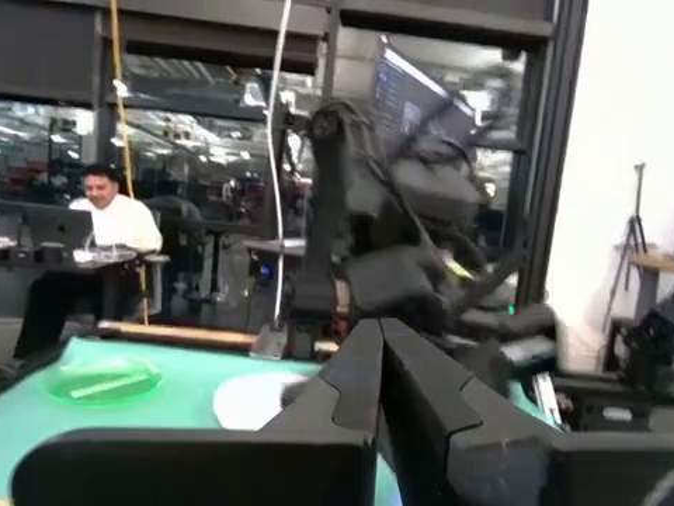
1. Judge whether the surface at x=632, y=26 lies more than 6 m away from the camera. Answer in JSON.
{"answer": false}
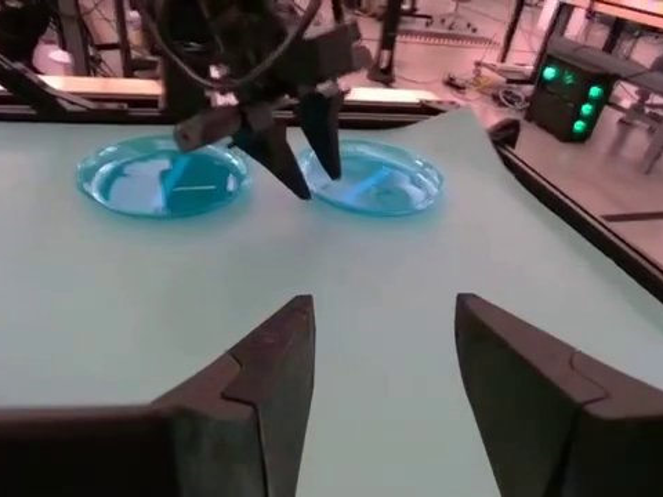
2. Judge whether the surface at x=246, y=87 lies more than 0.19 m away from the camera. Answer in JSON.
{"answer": true}
